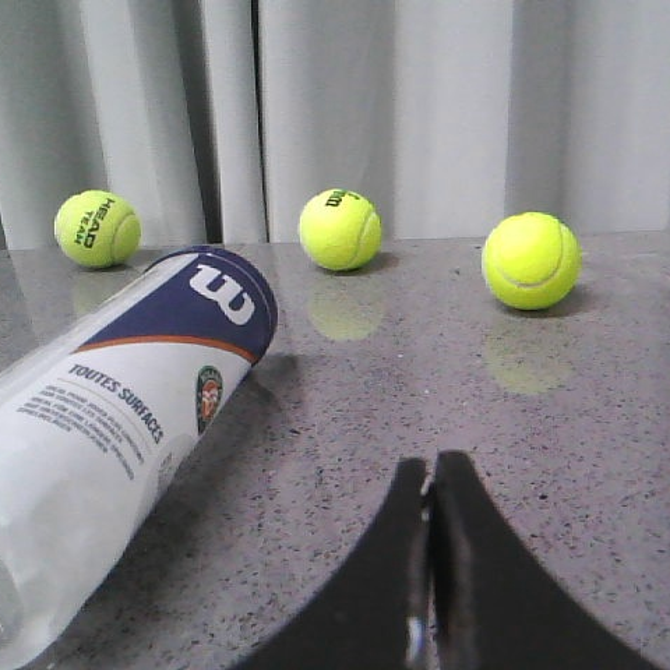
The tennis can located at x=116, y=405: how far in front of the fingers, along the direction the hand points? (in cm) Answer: 11.3 centimetres.
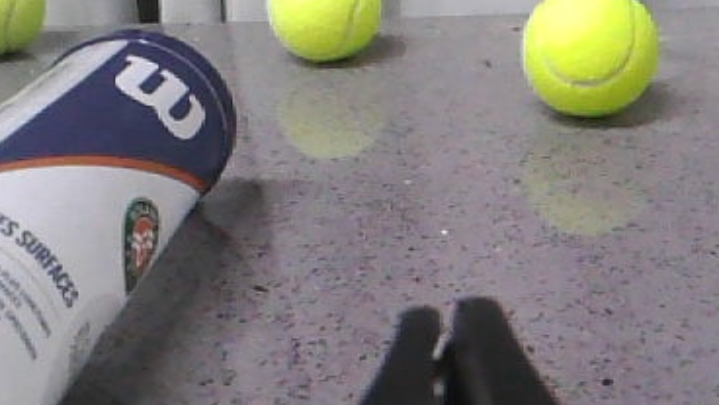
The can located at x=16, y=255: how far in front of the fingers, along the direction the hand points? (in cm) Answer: 11.3 centimetres.
